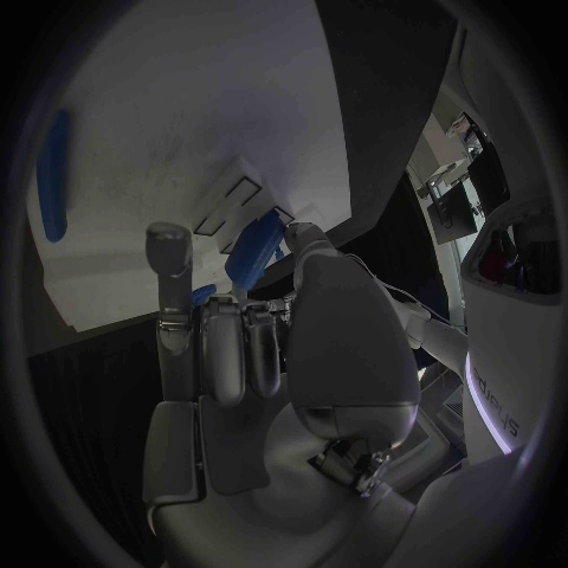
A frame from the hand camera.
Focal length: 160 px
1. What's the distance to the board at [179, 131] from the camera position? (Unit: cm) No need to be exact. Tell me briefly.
5 centimetres or so.
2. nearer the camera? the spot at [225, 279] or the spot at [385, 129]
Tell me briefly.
The spot at [385, 129] is nearer.
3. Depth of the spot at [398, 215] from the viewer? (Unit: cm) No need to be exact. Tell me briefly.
Around 100 centimetres.
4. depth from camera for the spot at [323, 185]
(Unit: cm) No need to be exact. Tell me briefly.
About 15 centimetres from the camera.
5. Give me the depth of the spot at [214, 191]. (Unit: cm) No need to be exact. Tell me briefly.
9 centimetres or so.
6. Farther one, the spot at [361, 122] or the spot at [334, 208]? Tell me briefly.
I'd go with the spot at [334, 208].
